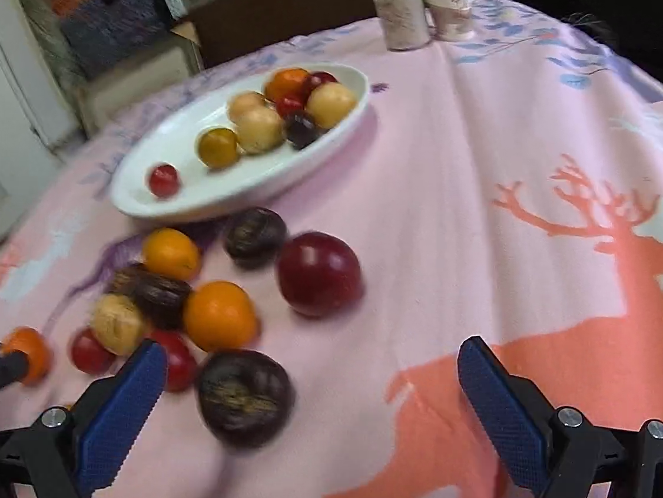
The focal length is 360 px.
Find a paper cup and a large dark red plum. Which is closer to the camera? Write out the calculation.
Paper cup: at (449, 7), depth ≈ 37.3 cm
Large dark red plum: at (317, 275), depth ≈ 16.0 cm
Compare the depths: 16.0 < 37.3
Closer to the camera: large dark red plum
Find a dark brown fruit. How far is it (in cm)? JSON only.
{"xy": [247, 398], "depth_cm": 13.7}
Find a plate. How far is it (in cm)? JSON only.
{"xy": [170, 149], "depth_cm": 37.6}
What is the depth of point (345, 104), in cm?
27.6
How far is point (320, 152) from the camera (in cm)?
23.6
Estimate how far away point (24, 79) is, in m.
1.04
